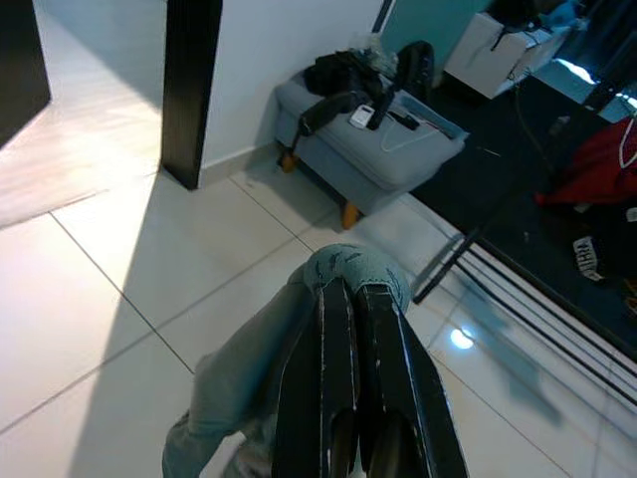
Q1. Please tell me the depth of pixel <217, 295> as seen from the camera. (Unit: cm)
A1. About 105 cm.

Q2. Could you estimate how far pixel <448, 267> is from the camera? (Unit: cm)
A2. About 126 cm.

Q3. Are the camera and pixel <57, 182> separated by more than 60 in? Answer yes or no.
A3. No.

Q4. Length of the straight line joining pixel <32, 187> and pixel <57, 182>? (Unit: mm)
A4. About 57 mm.

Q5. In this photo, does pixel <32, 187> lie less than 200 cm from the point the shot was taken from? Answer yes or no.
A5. Yes.

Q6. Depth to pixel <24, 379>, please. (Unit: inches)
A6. About 32 in.

